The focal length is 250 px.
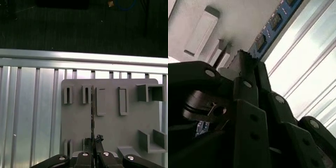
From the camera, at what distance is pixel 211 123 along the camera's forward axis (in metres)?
0.11

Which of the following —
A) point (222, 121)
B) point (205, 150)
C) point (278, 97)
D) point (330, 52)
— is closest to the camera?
point (205, 150)

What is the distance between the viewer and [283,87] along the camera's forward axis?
1.071 ft

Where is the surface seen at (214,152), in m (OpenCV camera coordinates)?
(-0.012, 0.022, 0.080)

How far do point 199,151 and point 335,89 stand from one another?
0.926 feet

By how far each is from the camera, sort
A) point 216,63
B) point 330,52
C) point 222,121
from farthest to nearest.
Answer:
point 330,52 → point 216,63 → point 222,121

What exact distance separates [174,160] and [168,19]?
0.22 m

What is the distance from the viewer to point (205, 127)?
4.42 inches

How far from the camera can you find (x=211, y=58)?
271 millimetres

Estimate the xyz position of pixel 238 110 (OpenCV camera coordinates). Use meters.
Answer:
(-0.005, 0.010, 0.095)

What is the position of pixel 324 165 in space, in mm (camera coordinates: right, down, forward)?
(26, 29, 91)

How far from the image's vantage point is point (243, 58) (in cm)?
15.5

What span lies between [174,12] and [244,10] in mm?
76

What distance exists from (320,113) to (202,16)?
20.7 cm

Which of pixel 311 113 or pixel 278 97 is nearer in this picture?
pixel 278 97

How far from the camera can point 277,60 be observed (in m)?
0.31

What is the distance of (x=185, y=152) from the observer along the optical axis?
0.07 meters

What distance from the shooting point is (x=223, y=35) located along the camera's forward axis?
28.1 centimetres

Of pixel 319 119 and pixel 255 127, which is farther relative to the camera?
pixel 319 119

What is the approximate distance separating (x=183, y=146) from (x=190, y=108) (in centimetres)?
3.5

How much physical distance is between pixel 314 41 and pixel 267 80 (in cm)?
16.6

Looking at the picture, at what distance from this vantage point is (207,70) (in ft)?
0.39

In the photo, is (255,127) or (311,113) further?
(311,113)
